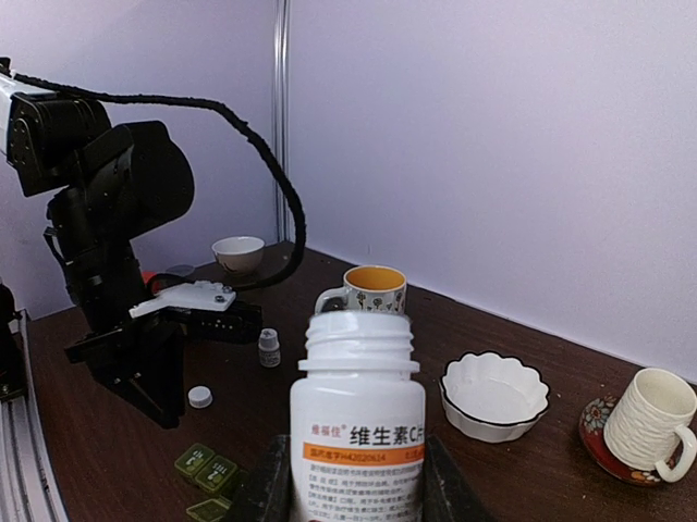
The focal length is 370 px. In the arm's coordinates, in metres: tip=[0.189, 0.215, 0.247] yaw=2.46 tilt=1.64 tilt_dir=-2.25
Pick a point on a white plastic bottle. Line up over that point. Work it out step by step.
White plastic bottle: pixel (359, 405)
Going straight down, the gripper lands at: (359, 456)
Error right in the image ≈ -0.001 m
Error up in the image ≈ -0.008 m, ignoring height (the point only appears above the landing spot because of the viewpoint)
Image right, in the arm's axes = (cos(yaw), sin(yaw)) = (cos(2.46), sin(2.46)) = (-0.777, 0.630)
Image up, in the arm's axes = (-sin(yaw), cos(yaw)) = (-0.630, -0.777)
Move = error right × image right + error up × image up = -0.001 × (-0.777, 0.630) + (-0.008) × (-0.630, -0.777) = (0.006, 0.006) m
Goal = tip + move = (0.189, 0.215) + (0.006, 0.006) = (0.195, 0.221) m
Distance to move = √(0.006² + 0.006²) = 0.008 m
Lined up to begin with (within 0.02 m)? 0.008 < 0.02, so yes
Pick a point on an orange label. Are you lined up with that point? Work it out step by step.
Orange label: pixel (320, 454)
Going straight down, the gripper lands at: (359, 456)
Error right in the image ≈ -0.009 m
Error up in the image ≈ -0.015 m
Image right, in the arm's axes = (cos(yaw), sin(yaw)) = (cos(2.46), sin(2.46)) = (-0.777, 0.630)
Image up, in the arm's axes = (-sin(yaw), cos(yaw)) = (-0.630, -0.777)
Move = error right × image right + error up × image up = -0.009 × (-0.777, 0.630) + (-0.015) × (-0.630, -0.777) = (0.016, 0.006) m
Goal = tip + move = (0.189, 0.215) + (0.016, 0.006) = (0.205, 0.221) m
Distance to move = √(0.016² + 0.006²) = 0.017 m
Lined up (within 0.02 m)? 0.017 < 0.02, so yes
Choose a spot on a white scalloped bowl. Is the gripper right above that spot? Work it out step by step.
White scalloped bowl: pixel (494, 396)
Going straight down, the gripper lands at: (359, 456)
Error right in the image ≈ 0.181 m
Error up in the image ≈ 0.278 m
Image right, in the arm's axes = (cos(yaw), sin(yaw)) = (cos(2.46), sin(2.46)) = (-0.777, 0.630)
Image up, in the arm's axes = (-sin(yaw), cos(yaw)) = (-0.630, -0.777)
Move = error right × image right + error up × image up = 0.181 × (-0.777, 0.630) + 0.278 × (-0.630, -0.777) = (-0.316, -0.102) m
Goal = tip + move = (0.189, 0.215) + (-0.316, -0.102) = (-0.127, 0.113) m
Distance to move = √((-0.316)² + (-0.102)²) = 0.332 m
Lined up (within 0.02 m)? 0.332 ≥ 0.02, so no
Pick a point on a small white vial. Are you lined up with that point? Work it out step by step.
Small white vial: pixel (269, 348)
Going straight down, the gripper lands at: (359, 456)
Error right in the image ≈ -0.117 m
Error up in the image ≈ 0.349 m
Image right, in the arm's axes = (cos(yaw), sin(yaw)) = (cos(2.46), sin(2.46)) = (-0.777, 0.630)
Image up, in the arm's axes = (-sin(yaw), cos(yaw)) = (-0.630, -0.777)
Move = error right × image right + error up × image up = -0.117 × (-0.777, 0.630) + 0.349 × (-0.630, -0.777) = (-0.129, -0.345) m
Goal = tip + move = (0.189, 0.215) + (-0.129, -0.345) = (0.060, -0.130) m
Distance to move = √((-0.129)² + (-0.345)²) = 0.368 m
Lined up (within 0.02 m)? 0.368 ≥ 0.02, so no
